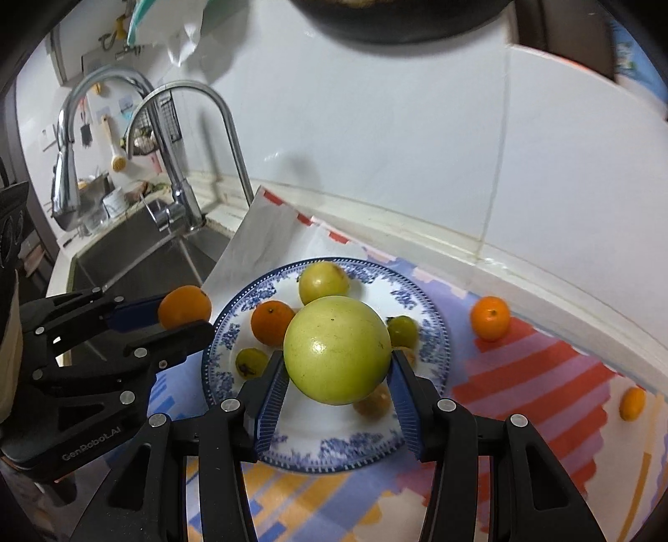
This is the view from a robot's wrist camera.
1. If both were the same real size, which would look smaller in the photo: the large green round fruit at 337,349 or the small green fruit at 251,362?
the small green fruit
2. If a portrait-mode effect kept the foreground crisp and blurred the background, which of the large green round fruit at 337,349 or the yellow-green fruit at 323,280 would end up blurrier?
the yellow-green fruit
